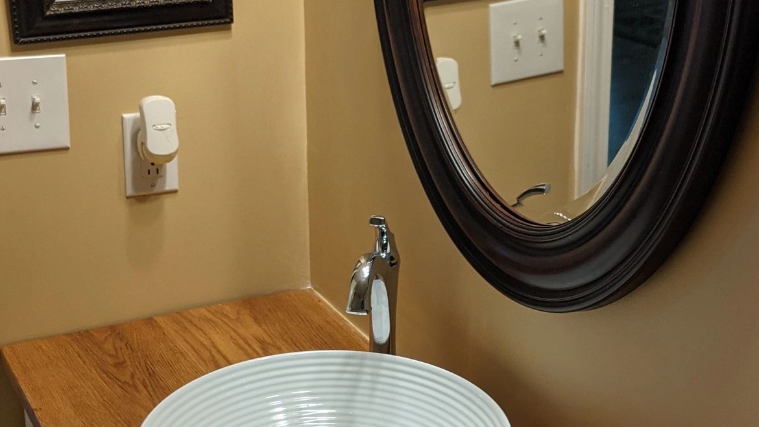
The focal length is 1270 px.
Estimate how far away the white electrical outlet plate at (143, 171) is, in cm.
184.9
